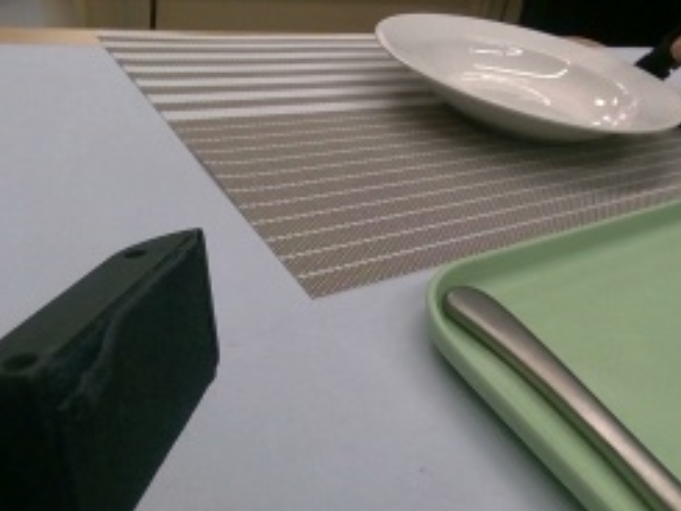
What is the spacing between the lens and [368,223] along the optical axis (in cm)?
26.5

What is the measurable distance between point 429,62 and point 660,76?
19.4 centimetres

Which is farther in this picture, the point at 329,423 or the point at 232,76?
the point at 232,76

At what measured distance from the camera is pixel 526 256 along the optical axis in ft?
0.791

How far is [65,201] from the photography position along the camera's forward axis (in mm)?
250

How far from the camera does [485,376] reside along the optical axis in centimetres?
17.8

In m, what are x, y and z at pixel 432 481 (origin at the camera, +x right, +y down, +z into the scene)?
(0.025, 0.061, 0.161)

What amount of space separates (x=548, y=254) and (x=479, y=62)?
24.9 centimetres

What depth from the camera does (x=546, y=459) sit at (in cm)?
15.9

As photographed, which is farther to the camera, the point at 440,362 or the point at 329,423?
the point at 440,362

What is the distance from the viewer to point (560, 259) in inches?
9.88

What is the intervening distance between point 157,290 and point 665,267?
0.815 feet

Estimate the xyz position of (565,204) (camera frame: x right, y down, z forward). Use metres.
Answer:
(0.119, -0.027, 0.306)

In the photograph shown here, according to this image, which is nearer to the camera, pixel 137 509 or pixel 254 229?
pixel 137 509

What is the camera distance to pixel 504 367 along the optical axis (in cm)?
19.1

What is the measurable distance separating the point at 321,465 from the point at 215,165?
167 mm

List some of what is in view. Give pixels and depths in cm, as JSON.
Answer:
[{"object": "table knife", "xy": [596, 423], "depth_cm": 16.9}]

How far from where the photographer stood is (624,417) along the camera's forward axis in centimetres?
18.1
